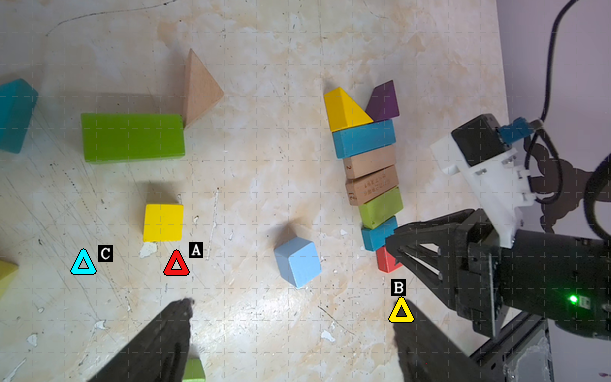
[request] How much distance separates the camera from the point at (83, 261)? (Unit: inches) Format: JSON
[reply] {"value_in": 7}
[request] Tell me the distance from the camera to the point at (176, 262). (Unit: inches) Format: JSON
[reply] {"value_in": 8}
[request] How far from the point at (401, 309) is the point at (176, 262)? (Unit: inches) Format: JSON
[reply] {"value_in": 7}
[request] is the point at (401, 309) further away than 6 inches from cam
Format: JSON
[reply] {"value": false}
